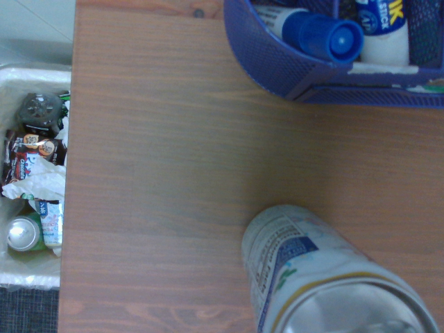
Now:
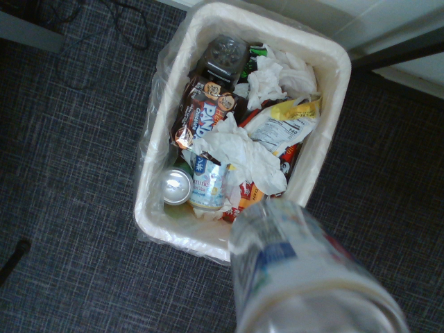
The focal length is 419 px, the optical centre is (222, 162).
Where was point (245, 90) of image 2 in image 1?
[64, 134]
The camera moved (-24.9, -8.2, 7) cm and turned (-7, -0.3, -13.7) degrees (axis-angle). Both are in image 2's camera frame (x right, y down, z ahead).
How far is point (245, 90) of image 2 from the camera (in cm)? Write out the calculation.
In image 1: (64, 134)
Lens distortion: small
Without the rotation = (64, 134) rotated by (7, 0.3, 13.7) degrees = (81, 45)
Shift in x = 81 - 245 = -164 px
Pixels from centre = 81 - 222 = -141 px
Depth = (focal length · move right - pixels from centre · move ahead) / shift = (419 · (-24.9) - (-141) · 7) / (-164) = (-10433.1 - (-987)) / (-164) = -9446.1 / (-164) = 57.6 cm
